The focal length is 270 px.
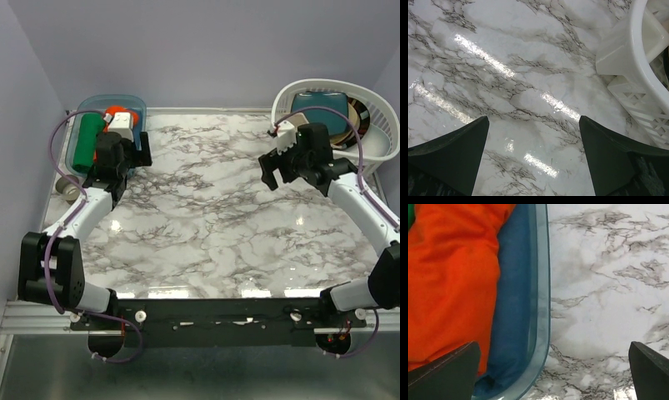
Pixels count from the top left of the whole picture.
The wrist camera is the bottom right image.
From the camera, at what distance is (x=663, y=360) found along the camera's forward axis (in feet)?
0.363

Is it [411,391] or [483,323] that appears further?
[483,323]

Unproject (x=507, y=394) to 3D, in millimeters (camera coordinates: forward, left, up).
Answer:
(232, 26, -80)

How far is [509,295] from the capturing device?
0.288m

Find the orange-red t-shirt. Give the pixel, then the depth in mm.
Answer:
(444, 270), 239 mm

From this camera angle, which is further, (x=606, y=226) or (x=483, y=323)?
(x=606, y=226)

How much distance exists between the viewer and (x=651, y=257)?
1.201 ft

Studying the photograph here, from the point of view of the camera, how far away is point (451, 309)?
8.77 inches

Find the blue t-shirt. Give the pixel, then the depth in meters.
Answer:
(514, 305), 0.286 meters

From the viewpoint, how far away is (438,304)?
222mm

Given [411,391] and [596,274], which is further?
[596,274]

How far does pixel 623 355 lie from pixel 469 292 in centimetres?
19.2

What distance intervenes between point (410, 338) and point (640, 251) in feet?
0.997

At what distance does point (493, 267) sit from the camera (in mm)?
267

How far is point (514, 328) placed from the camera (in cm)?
27.6

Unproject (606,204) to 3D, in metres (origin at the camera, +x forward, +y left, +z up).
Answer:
(0.405, -0.103, 0.145)

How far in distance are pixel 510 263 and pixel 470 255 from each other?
2.07 inches

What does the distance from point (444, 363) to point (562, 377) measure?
0.703 ft

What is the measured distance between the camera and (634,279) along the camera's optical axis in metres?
0.354
